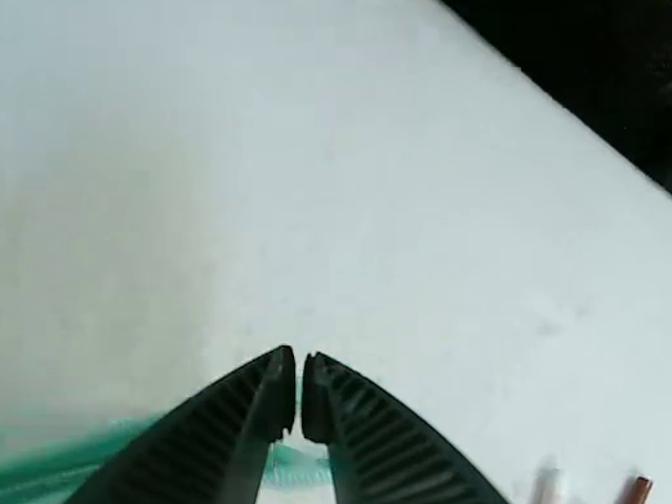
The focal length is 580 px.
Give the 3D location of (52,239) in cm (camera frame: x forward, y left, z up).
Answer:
(34.1, 16.8, 0.8)

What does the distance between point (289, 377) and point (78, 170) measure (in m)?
0.278

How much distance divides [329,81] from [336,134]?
4.0cm

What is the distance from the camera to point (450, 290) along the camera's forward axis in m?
0.392

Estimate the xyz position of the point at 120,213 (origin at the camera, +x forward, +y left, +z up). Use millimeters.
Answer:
(355, 133, 24)

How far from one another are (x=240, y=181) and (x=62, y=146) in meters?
0.111

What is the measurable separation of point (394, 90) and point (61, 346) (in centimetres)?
27.7

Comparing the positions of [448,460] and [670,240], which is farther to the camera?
[670,240]

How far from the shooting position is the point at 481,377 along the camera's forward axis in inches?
14.97

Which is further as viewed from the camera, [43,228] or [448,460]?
[43,228]

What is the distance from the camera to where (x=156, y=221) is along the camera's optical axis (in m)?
0.359

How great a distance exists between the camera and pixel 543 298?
0.405m

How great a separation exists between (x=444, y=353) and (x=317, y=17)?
253 millimetres

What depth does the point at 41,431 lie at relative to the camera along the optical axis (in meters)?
0.309

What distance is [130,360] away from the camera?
33.2cm

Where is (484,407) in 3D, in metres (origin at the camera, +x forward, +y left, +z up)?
(0.375, -0.094, -0.099)

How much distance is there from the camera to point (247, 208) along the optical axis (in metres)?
0.374

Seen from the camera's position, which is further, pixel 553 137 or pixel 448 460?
pixel 553 137

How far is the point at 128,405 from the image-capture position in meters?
0.323

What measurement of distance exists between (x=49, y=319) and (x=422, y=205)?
246mm

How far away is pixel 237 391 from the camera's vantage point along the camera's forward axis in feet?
0.389
